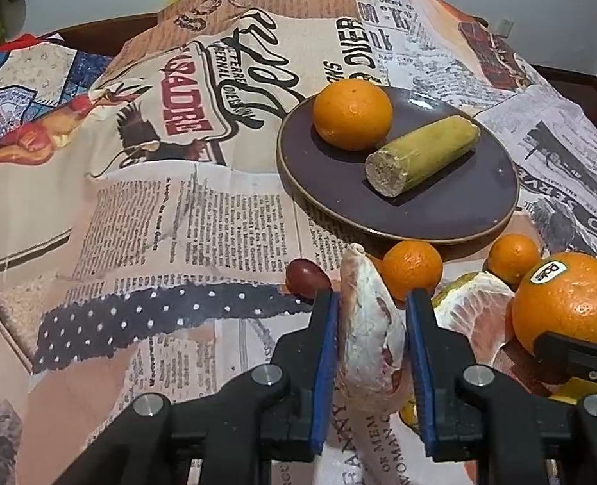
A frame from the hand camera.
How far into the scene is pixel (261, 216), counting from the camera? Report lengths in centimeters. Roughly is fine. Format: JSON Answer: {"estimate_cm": 26}
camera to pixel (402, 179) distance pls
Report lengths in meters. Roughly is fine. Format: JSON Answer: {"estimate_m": 0.26}
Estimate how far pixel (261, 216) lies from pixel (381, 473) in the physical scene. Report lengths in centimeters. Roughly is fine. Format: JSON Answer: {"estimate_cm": 17}
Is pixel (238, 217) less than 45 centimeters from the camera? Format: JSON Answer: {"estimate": true}
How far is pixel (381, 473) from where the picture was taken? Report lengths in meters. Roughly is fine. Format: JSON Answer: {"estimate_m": 0.16}
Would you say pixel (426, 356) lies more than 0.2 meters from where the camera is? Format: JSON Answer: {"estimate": false}
